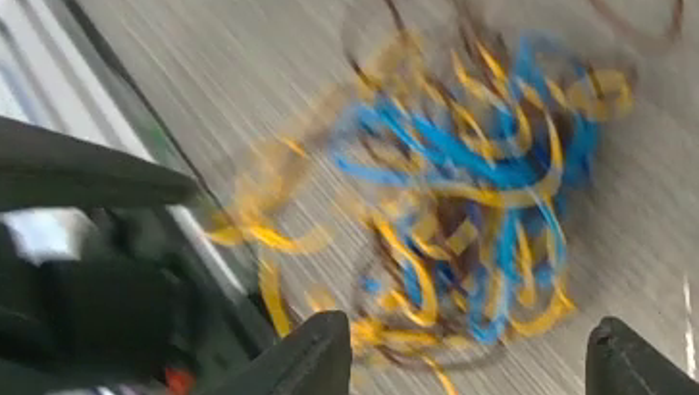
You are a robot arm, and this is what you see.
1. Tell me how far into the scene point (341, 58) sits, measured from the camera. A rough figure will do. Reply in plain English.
The camera sees point (341, 58) at a depth of 0.35m.
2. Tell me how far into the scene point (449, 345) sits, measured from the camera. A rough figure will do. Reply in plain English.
The camera sees point (449, 345) at a depth of 0.29m.
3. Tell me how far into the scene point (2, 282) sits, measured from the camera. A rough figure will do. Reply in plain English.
The camera sees point (2, 282) at a depth of 0.34m.
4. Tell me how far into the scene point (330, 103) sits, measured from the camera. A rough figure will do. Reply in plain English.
The camera sees point (330, 103) at a depth of 0.35m.
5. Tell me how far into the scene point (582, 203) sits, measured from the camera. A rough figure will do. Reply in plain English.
The camera sees point (582, 203) at a depth of 0.26m.
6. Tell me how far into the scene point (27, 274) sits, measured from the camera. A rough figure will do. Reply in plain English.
The camera sees point (27, 274) at a depth of 0.36m.
